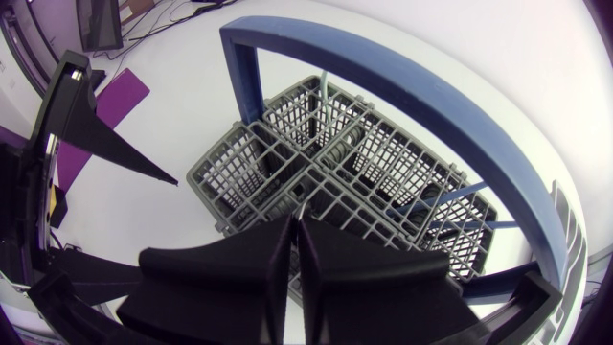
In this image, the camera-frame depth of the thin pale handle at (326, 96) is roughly 17.3 cm.
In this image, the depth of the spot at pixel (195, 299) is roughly 3.4 cm.
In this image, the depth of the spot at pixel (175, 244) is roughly 23.6 cm.
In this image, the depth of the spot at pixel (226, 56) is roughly 11.0 cm.
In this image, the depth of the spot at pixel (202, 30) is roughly 51.3 cm.
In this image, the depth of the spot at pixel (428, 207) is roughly 12.4 cm.
